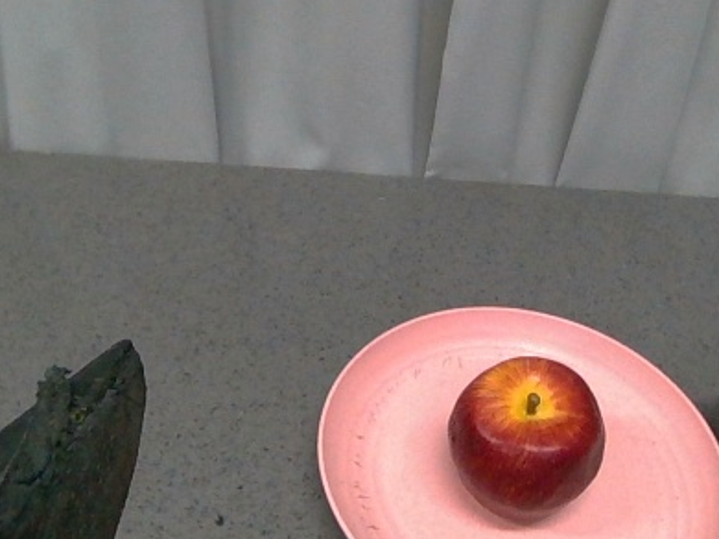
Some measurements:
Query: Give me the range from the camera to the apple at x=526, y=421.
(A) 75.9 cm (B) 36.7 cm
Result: B
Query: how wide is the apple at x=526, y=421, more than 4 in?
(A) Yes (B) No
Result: B
